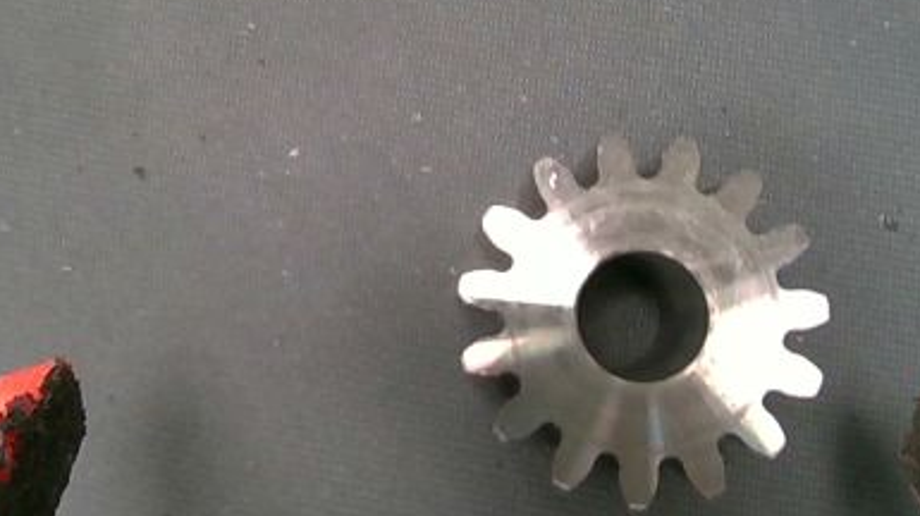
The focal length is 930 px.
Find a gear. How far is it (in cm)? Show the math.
Position in the image: (648, 424)
Edges: (597, 184), (695, 488)
Apparent size = sqrt((695 - 597)**2 + (488 - 184)**2) = 319 px
Actual size ~ 3.7 cm
Distance = focal length * actual size / apparent size = 930 * 3.7 / 319 = 10.8 cm
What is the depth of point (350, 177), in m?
0.133
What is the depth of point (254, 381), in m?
0.129
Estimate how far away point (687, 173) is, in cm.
11.1
